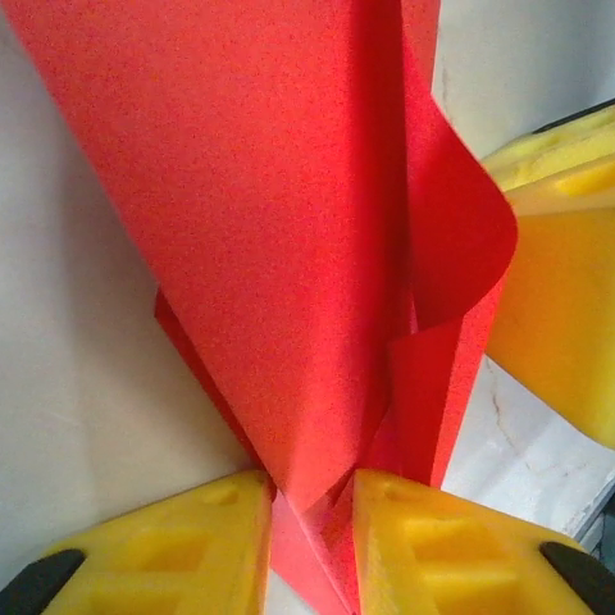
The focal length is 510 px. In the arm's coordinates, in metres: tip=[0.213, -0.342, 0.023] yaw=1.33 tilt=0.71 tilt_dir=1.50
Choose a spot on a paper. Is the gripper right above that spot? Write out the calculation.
Paper: at (277, 256)
Spot straight below the gripper: (311, 494)
Error right in the image ~ -0.007 m
Error up in the image ~ 0.047 m
Image right, in the arm's axes = (cos(yaw), sin(yaw)) = (cos(1.33), sin(1.33)) = (0.238, 0.971)
Image up, in the arm's axes = (-sin(yaw), cos(yaw)) = (-0.971, 0.238)
Move = error right * image right + error up * image up = -0.007 * (0.238, 0.971) + 0.047 * (-0.971, 0.238) = (-0.047, 0.004) m
New position = tip + move = (0.213, -0.342) + (-0.047, 0.004) = (0.166, -0.338) m
Length of the move = sqrt((-0.047)**2 + 0.004**2) = 0.047 m
Lined up (within 0.02 m)? 0.047 >= 0.02, so no
